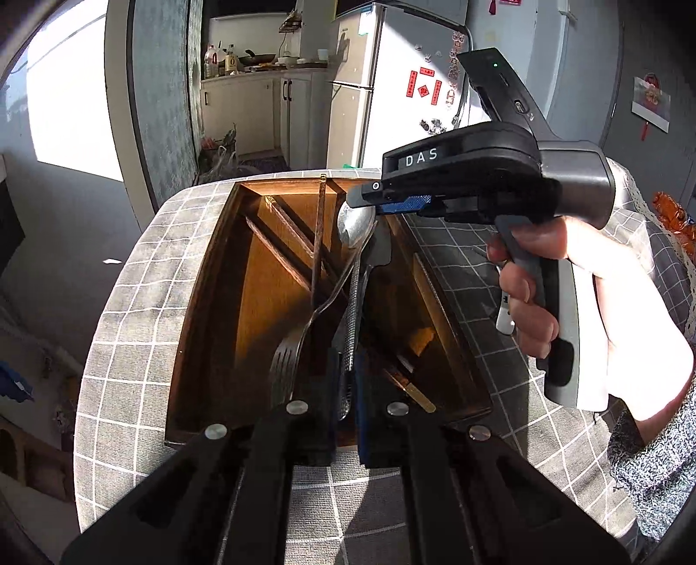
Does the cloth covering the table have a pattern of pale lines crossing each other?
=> Yes, the grey cloth has a grid of pale lines.
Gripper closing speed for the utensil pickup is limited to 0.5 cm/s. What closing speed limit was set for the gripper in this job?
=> The gripper's closing speed is limited to 0.5 cm/s.
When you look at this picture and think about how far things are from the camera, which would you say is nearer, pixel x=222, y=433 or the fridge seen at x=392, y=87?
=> pixel x=222, y=433
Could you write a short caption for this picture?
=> A hand holds a black and grey device over a wooden tray of cutlery on a checked tablecloth.
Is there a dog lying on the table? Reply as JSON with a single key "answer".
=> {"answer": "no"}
